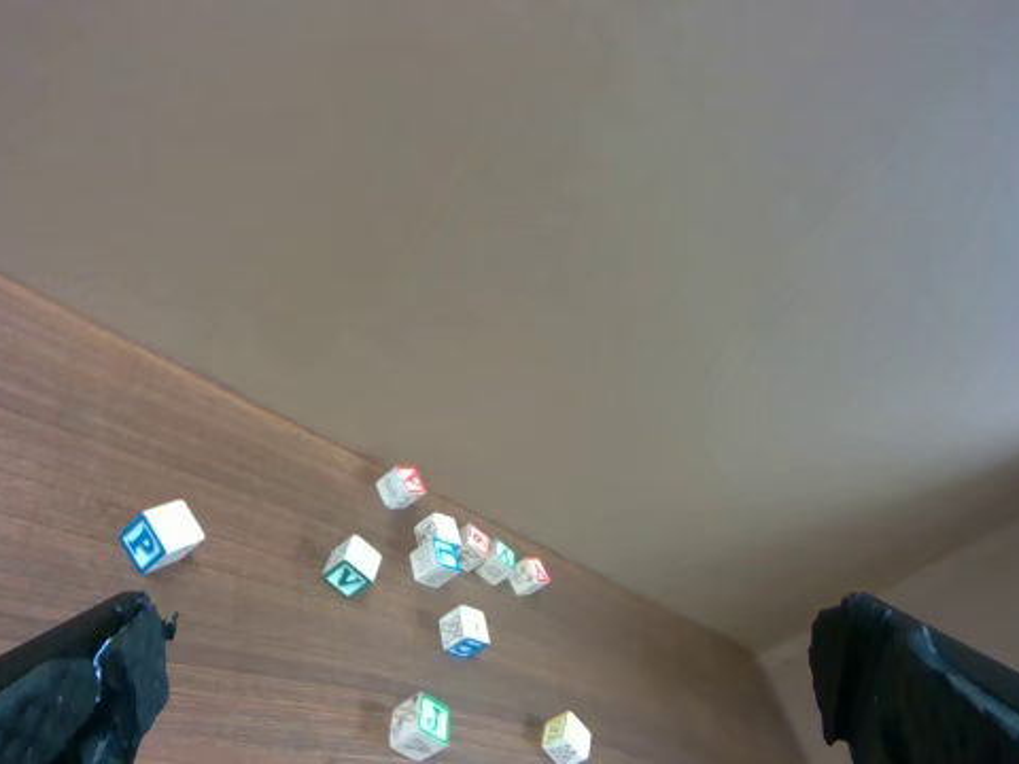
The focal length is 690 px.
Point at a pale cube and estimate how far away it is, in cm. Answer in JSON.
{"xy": [164, 533], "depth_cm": 40.8}
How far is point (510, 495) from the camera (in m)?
0.754
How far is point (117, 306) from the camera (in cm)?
50.3
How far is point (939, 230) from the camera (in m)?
0.608
